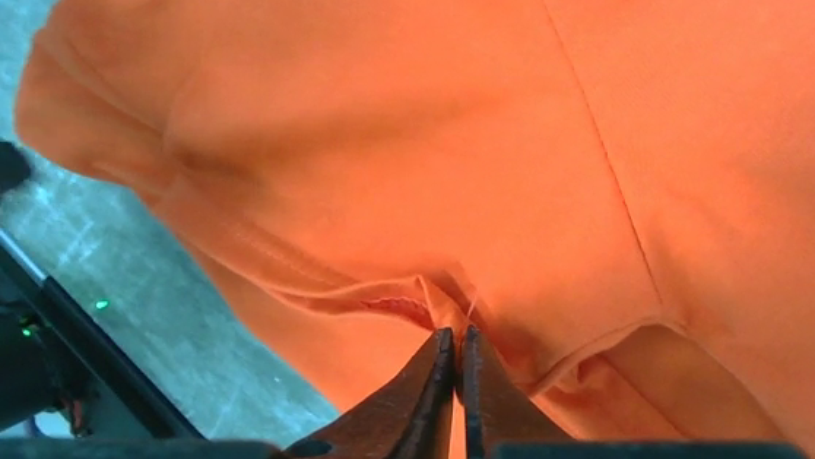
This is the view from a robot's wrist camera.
Prompt: Fingertips to the orange cloth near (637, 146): how far?
a: 4.3 inches
b: 2.6 inches
Response: b: 2.6 inches

